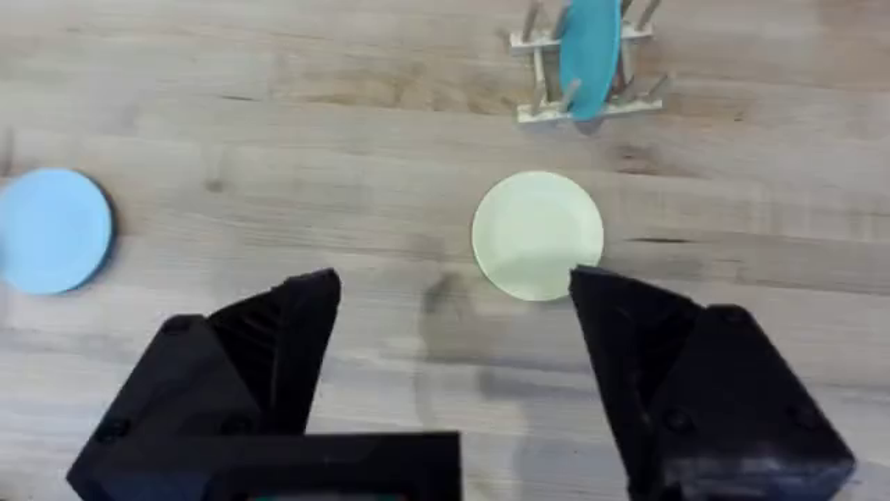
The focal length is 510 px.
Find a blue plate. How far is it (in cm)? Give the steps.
Location: (53, 230)
Endpoints: (59, 169), (59, 294)
Span in pixels = 294 − 169 = 125 px
Actual span ≈ 11.5 cm
Distance from the camera = focal length × actual span ÷ span in pixels = 510 × 11.5 ÷ 125 = 46.9 cm
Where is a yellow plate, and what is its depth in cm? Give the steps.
Location: (537, 234)
Endpoints: (490, 280), (581, 189)
Span in pixels = √((581 − 490)² + (280 − 189)²) = 129 px
Actual span ≈ 11.4 cm
Distance from the camera = focal length × actual span ÷ span in pixels = 510 × 11.4 ÷ 129 = 45.1 cm
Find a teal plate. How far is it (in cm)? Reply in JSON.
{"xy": [590, 53], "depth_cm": 39.3}
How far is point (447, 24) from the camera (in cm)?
47.4
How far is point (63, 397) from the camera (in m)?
0.455
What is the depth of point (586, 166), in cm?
45.8
